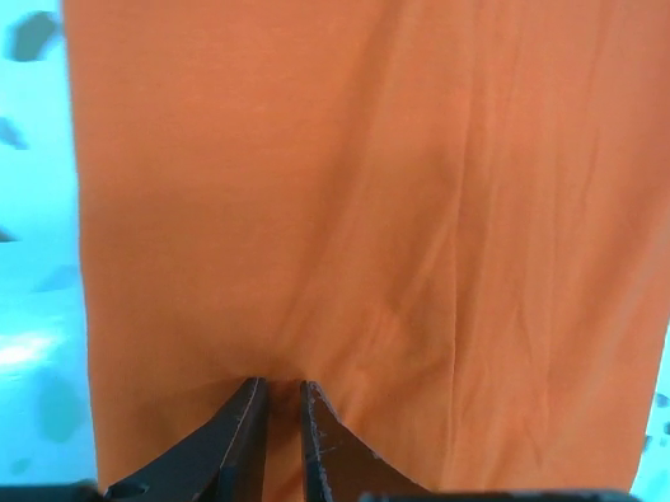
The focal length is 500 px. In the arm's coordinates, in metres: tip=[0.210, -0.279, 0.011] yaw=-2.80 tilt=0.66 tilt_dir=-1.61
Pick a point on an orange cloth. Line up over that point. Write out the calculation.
Orange cloth: at (418, 206)
Going straight down, the gripper lands at: (276, 381)
Error right in the picture ≈ 0.047 m
Error up in the picture ≈ 0.054 m
Picture right, in the arm's axes = (cos(yaw), sin(yaw)) = (cos(-2.80), sin(-2.80)) = (-0.942, -0.335)
Picture up, in the arm's axes = (-sin(yaw), cos(yaw)) = (0.335, -0.942)
Move = error right * picture right + error up * picture up = 0.047 * (-0.942, -0.335) + 0.054 * (0.335, -0.942) = (-0.026, -0.067) m
Target = tip + move = (0.210, -0.279) + (-0.026, -0.067) = (0.184, -0.346) m
Distance to move = sqrt((-0.026)^2 + (-0.067)^2) = 0.072 m
Lined up before the move (within 0.02 m)? 0.072 >= 0.02, so no
